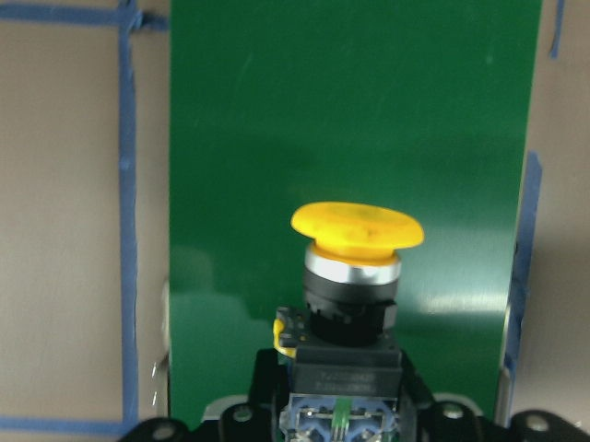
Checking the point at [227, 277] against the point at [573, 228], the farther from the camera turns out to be the point at [573, 228].
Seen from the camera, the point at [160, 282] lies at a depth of 26.2 cm.
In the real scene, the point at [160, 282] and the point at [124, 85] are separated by 11.8 cm, point to point.
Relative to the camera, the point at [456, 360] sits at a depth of 19.2 cm.
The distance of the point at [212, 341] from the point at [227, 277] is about 3.0 cm.
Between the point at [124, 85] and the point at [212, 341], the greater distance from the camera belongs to the point at [124, 85].
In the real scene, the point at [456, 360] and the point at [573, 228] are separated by 12.9 cm, point to point.
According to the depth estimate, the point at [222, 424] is 10.5 cm from the camera.
